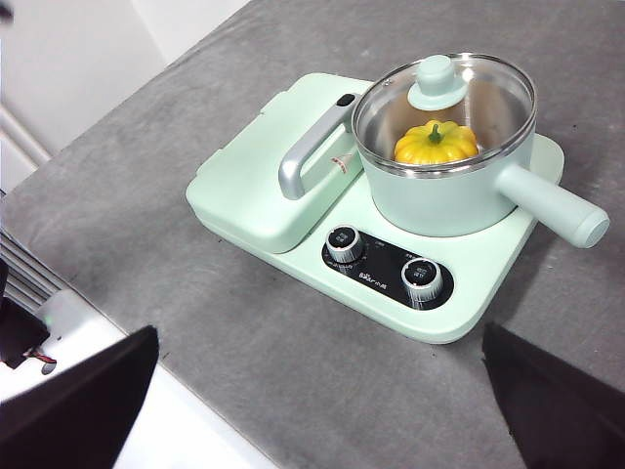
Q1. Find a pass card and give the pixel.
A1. Pass card not found

Q2. Give the lateral move that would center the gripper on the pumpkin at pixel column 435, row 143. (Unit: cm) Write numbers in words.
A2. Right: eleven centimetres

